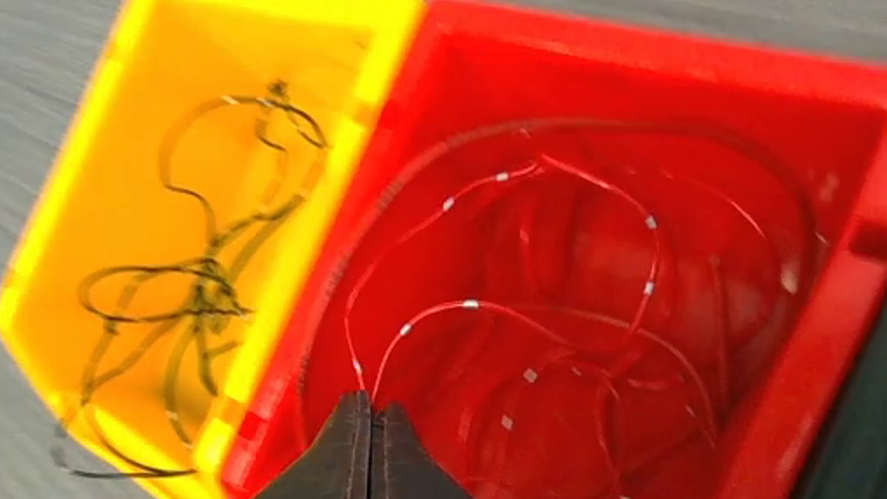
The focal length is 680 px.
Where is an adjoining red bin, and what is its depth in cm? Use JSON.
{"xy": [611, 256], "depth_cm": 21.4}
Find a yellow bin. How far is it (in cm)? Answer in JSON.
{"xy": [220, 133], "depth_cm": 27.1}
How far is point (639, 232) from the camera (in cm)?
20.9
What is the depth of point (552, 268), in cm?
22.0
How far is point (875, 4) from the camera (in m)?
0.199
